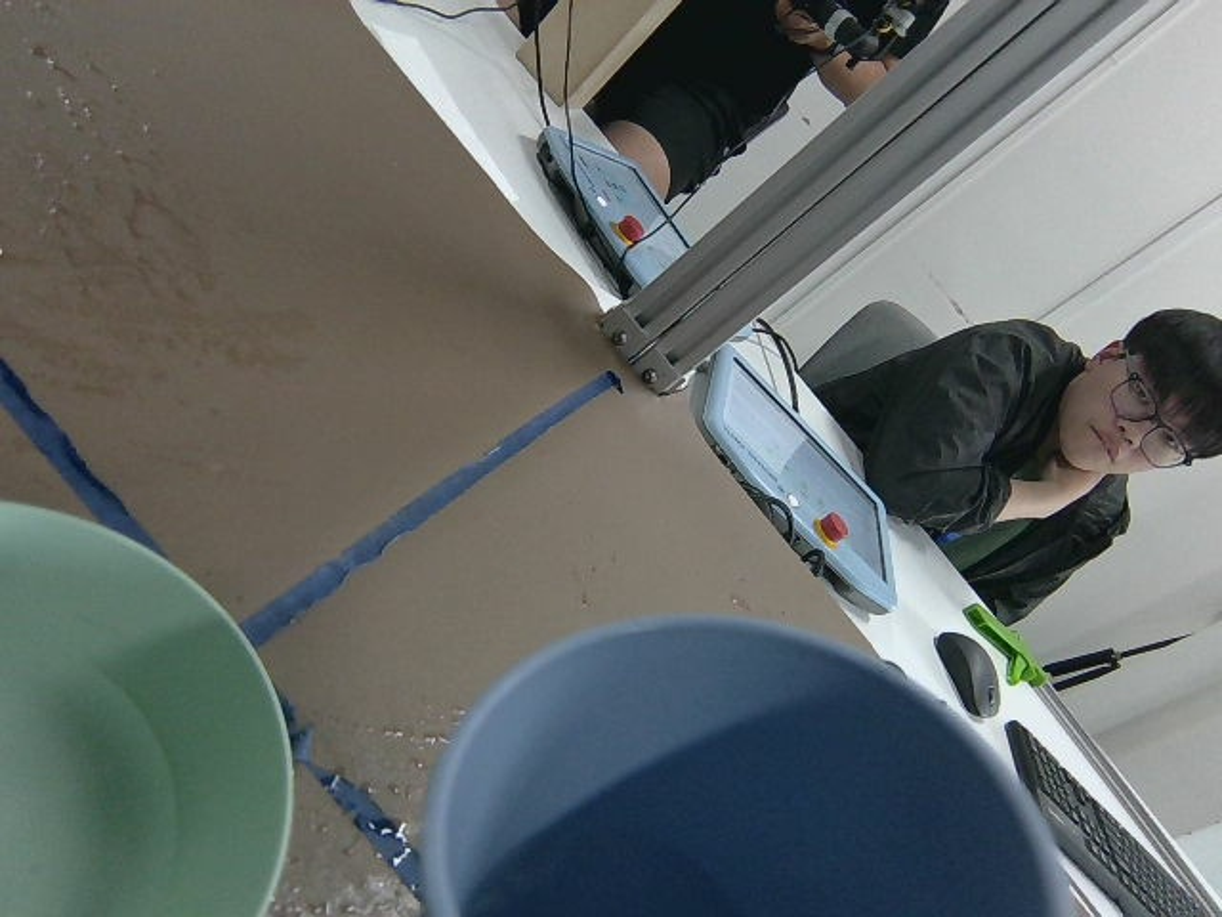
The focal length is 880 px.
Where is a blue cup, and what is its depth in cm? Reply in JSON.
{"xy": [663, 765], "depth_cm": 16.4}
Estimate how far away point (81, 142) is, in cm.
34.7
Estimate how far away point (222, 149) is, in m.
0.411
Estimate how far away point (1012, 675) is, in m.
1.177
